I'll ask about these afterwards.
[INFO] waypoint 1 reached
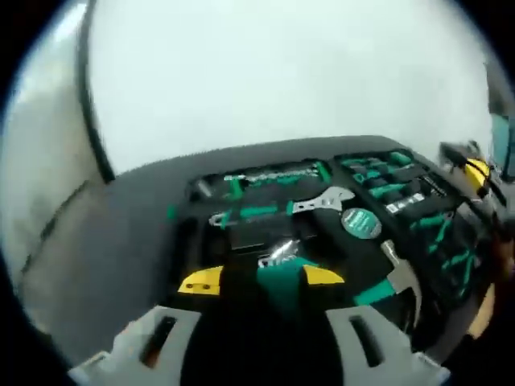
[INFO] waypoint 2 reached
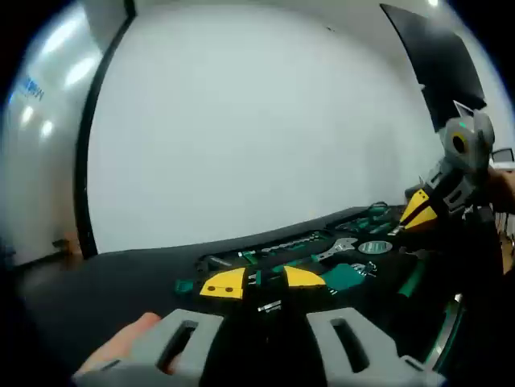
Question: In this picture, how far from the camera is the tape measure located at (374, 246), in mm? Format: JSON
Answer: {"value_mm": 198}

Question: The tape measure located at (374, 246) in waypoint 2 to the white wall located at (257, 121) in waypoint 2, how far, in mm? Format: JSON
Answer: {"value_mm": 604}

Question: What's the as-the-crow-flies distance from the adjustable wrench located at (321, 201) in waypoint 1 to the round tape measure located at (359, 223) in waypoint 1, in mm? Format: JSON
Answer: {"value_mm": 62}

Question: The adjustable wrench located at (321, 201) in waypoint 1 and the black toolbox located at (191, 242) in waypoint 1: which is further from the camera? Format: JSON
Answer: {"value": "adjustable wrench"}

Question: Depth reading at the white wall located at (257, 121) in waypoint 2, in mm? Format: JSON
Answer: {"value_mm": 644}

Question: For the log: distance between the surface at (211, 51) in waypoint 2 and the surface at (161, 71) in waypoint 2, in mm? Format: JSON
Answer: {"value_mm": 261}

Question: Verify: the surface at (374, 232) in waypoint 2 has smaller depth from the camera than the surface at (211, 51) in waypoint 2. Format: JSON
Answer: {"value": true}

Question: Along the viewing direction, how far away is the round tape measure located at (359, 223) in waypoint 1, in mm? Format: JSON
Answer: {"value_mm": 177}

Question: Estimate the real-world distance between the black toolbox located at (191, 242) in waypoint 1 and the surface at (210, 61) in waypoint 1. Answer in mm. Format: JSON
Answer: {"value_mm": 520}

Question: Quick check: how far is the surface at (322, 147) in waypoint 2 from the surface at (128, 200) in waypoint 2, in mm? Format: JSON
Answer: {"value_mm": 838}

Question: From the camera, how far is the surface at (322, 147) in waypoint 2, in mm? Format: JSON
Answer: {"value_mm": 737}

